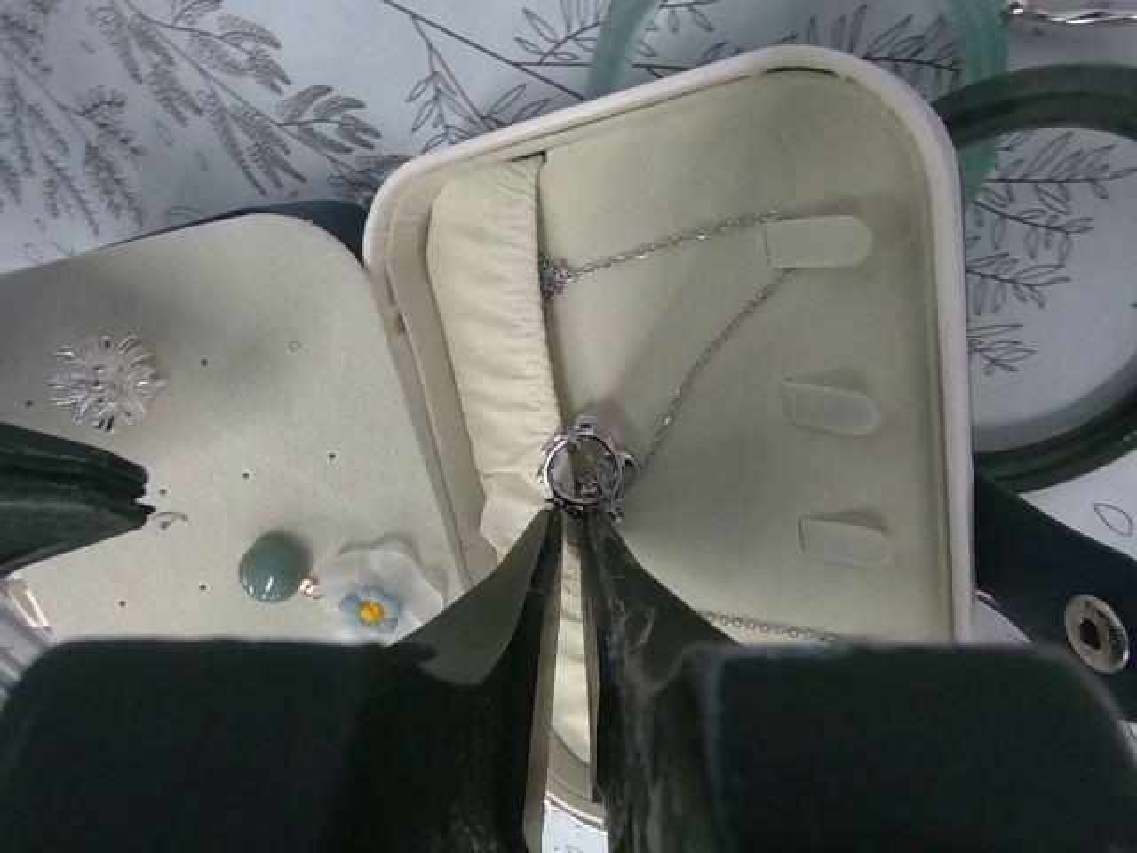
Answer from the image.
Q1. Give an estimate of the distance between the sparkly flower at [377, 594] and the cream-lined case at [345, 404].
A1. 0.044 m.

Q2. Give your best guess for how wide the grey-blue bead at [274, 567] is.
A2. 0.015 m.

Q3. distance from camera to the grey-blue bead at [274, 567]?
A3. 0.153 m.

